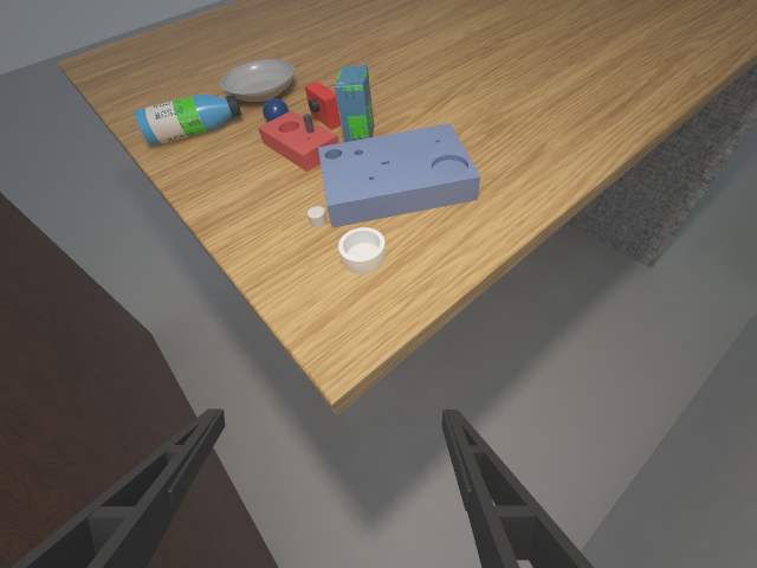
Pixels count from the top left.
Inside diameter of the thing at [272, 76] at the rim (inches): 4.9
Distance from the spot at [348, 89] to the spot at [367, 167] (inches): 4.2
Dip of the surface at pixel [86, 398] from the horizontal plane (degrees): 90
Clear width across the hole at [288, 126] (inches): 1.2
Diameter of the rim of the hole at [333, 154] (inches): 0.9
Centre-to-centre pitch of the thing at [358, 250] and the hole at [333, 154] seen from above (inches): 6.0
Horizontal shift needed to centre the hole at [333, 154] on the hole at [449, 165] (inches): 5.8
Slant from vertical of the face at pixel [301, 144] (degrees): 89
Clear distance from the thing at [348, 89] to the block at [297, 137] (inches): 0.3
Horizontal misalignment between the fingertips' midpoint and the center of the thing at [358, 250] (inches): 9.6
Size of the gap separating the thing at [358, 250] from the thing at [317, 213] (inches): 1.9
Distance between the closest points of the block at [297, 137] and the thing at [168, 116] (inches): 2.8
